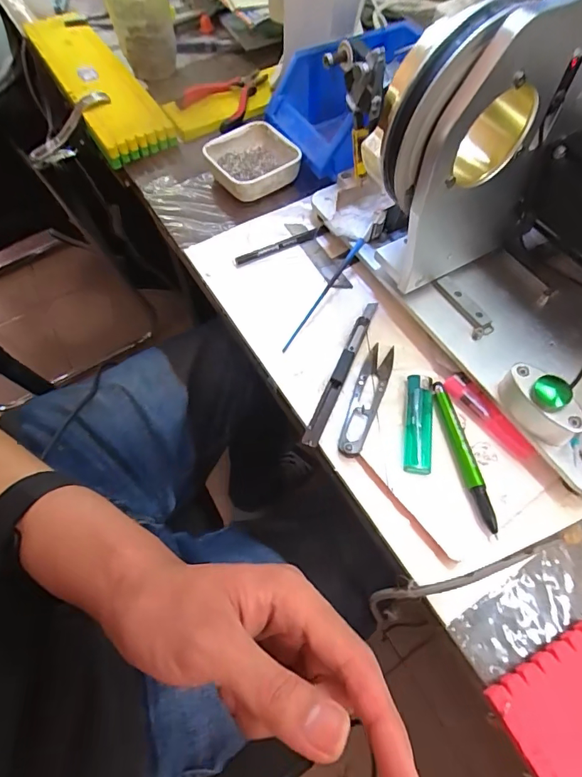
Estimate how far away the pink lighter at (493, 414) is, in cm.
33.8
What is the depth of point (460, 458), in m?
0.320
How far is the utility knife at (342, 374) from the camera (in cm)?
36.3
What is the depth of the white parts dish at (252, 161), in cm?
47.6
